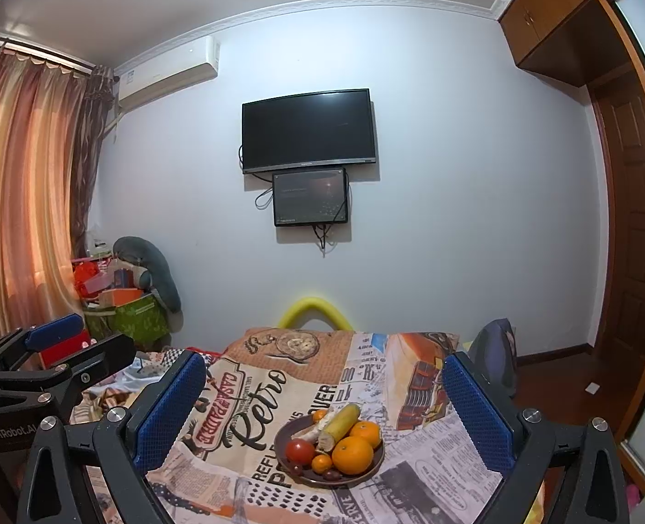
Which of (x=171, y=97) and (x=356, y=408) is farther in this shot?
(x=171, y=97)

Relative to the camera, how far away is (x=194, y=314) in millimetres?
1699

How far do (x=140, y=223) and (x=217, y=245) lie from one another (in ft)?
2.176

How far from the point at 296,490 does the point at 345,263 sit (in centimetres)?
127.5

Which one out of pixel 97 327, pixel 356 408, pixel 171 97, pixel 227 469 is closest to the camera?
pixel 227 469

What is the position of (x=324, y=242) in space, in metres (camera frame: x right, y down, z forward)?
(0.012, -0.107, 1.545)

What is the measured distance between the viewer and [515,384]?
46.77 inches

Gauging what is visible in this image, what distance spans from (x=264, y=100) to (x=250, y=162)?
1.263 feet

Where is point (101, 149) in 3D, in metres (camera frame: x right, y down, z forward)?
(-1.806, -0.956, 1.660)

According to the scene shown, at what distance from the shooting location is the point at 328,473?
35.0 centimetres

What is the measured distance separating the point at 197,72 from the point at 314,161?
1.052 m

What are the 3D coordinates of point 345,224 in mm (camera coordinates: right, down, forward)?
(126, -203, 1519)

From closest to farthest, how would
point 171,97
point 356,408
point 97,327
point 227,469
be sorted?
point 227,469, point 356,408, point 97,327, point 171,97

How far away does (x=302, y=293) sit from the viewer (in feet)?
5.237

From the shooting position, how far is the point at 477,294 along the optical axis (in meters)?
1.468

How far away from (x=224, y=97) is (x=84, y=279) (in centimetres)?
144.1

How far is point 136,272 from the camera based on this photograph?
58.71 inches

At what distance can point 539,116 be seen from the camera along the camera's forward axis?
49.44 inches

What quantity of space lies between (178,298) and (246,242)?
58.6 centimetres

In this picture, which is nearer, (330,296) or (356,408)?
(356,408)

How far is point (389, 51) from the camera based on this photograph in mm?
1339

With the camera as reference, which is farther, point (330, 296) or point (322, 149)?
point (330, 296)

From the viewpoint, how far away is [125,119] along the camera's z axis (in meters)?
1.608
